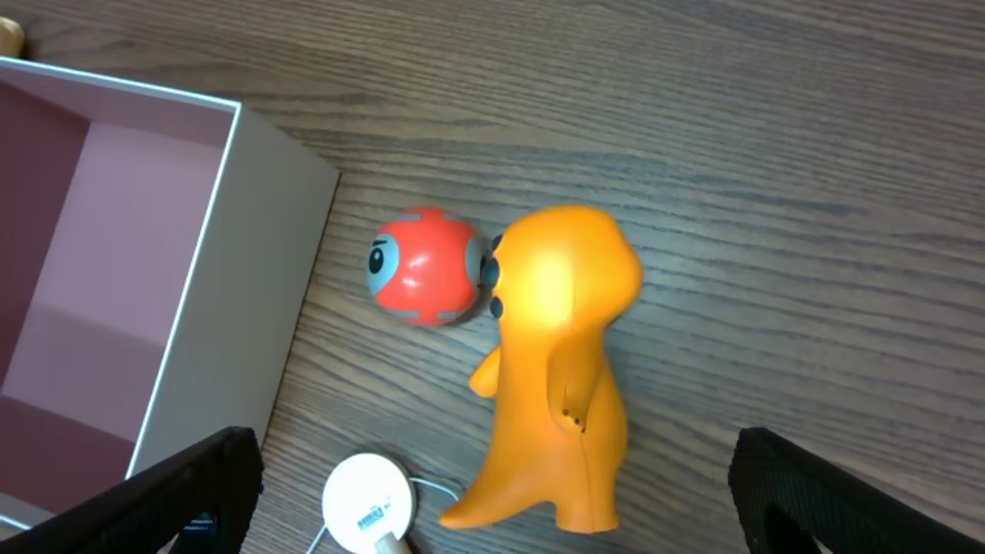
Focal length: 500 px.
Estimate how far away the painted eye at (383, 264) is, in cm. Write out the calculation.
Physical size ~ 2.4 cm
Edge pixels: (383, 236), (383, 288)
Apparent size = 288 - 236 = 52 px
Depth = focal length * physical size / apparent size = 500 * 2.4 / 52 = 23.1 cm
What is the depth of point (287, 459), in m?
0.283
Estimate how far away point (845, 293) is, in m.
0.244
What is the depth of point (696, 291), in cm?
25.6
